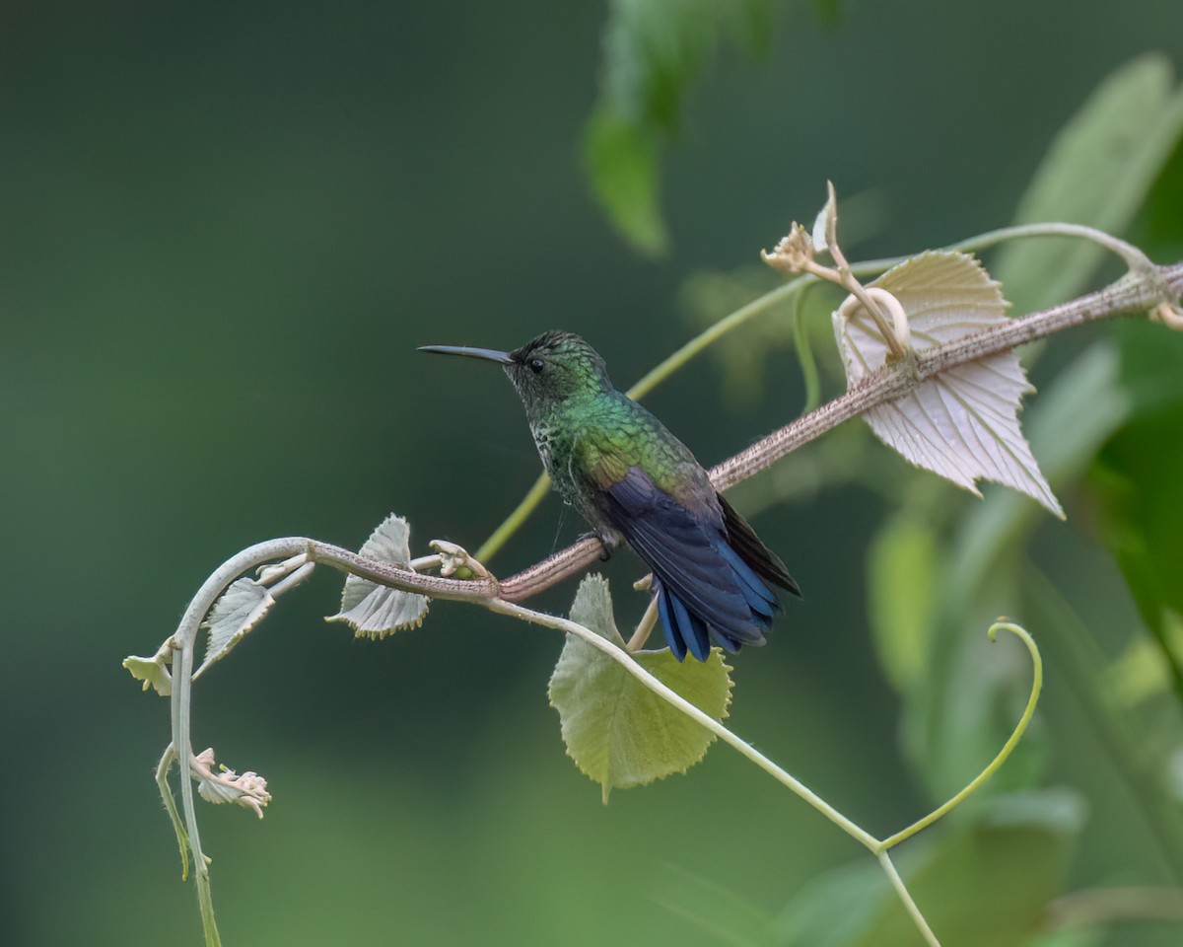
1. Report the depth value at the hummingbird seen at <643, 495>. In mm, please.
371 millimeters from the camera.
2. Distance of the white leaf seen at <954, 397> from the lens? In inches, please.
Roughly 15.7 inches.
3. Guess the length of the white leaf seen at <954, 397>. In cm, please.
Best guess, 5.9 centimeters.
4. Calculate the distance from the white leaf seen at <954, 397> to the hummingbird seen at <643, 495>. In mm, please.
It's about 70 millimeters.
